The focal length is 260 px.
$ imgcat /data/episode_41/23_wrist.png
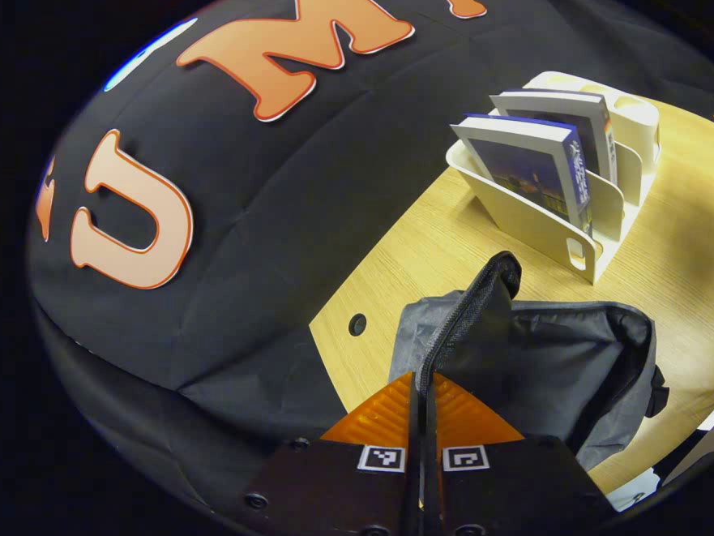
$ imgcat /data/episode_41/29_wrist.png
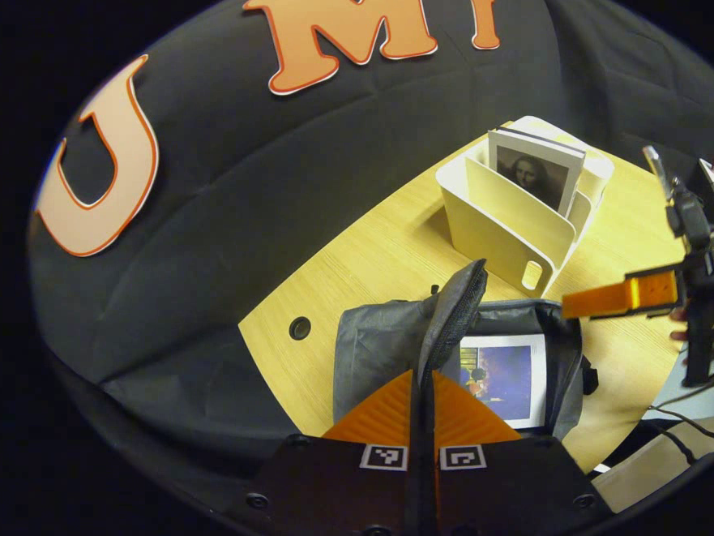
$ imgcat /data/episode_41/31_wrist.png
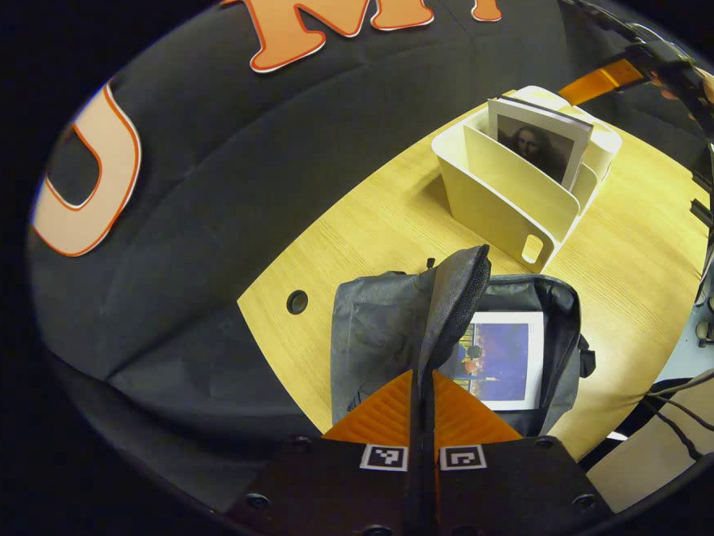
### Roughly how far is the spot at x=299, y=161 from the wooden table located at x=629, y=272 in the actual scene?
approx. 678 mm

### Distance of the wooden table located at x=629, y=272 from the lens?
approx. 278 mm

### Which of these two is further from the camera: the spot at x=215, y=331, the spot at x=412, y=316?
the spot at x=215, y=331

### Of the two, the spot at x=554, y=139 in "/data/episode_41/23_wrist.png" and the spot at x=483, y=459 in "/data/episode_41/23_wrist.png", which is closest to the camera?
the spot at x=483, y=459 in "/data/episode_41/23_wrist.png"

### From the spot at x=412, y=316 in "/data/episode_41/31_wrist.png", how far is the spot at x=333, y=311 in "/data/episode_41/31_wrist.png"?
approx. 148 mm

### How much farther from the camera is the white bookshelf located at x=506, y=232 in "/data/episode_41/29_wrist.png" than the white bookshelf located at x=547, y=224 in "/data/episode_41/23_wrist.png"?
77 mm

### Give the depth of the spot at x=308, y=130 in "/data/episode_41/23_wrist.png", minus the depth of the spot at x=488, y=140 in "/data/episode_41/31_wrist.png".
73 mm

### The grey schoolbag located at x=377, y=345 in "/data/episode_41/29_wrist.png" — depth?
approx. 419 mm

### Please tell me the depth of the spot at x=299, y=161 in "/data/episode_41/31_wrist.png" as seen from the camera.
approx. 448 mm

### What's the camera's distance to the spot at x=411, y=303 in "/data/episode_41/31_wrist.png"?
approx. 408 mm

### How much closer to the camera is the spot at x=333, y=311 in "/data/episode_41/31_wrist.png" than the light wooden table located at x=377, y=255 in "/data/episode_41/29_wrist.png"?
100 mm

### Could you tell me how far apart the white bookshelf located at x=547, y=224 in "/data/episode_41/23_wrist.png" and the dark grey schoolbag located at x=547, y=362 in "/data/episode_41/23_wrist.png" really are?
approx. 208 mm

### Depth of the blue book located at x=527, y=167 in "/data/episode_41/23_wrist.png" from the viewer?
approx. 228 mm

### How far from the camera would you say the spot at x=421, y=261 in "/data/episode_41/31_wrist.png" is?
approx. 472 mm

